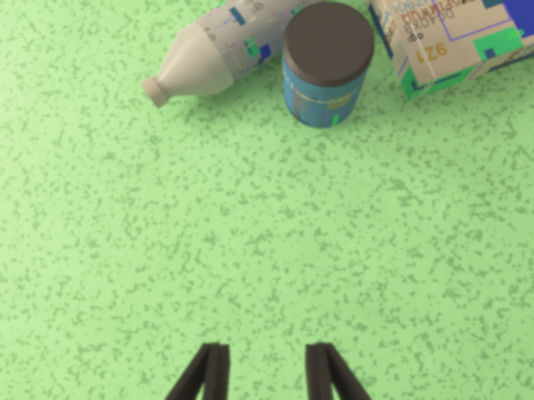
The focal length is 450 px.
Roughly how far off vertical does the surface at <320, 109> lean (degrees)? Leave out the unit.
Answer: 0
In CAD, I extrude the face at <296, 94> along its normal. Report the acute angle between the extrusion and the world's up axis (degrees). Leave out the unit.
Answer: 90
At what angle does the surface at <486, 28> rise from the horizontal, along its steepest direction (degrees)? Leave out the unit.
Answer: 0
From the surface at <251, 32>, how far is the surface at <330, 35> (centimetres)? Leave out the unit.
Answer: 8.8
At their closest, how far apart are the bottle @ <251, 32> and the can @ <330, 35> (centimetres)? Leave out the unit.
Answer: 1.5
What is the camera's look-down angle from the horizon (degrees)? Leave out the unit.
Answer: 80
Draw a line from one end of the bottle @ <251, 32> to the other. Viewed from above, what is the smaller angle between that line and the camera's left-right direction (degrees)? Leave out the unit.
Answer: 35
